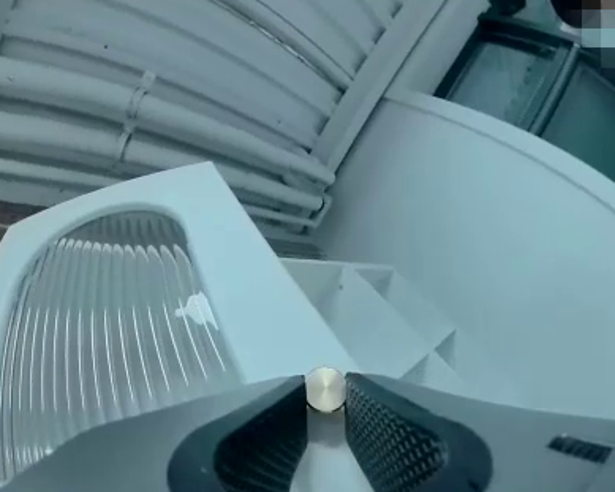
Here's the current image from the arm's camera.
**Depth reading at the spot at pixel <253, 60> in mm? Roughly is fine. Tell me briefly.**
Depth: 1048mm.

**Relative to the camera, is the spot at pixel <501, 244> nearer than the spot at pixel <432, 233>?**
Yes.

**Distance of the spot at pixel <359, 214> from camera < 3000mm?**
Yes.

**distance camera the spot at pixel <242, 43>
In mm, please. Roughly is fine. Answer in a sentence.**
I'd say 966mm.

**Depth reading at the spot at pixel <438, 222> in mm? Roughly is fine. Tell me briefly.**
1030mm or so.

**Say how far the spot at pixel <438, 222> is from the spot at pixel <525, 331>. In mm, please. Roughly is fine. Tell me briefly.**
616mm

